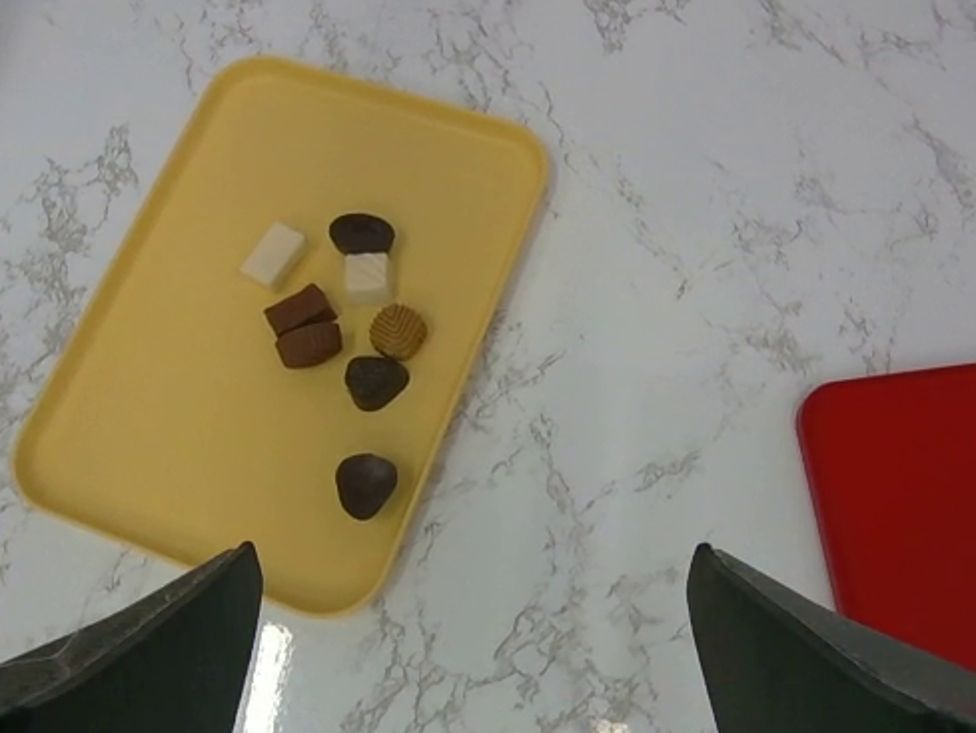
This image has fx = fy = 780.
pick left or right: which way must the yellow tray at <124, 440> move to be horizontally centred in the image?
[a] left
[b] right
b
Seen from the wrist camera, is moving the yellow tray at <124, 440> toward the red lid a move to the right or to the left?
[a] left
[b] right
b
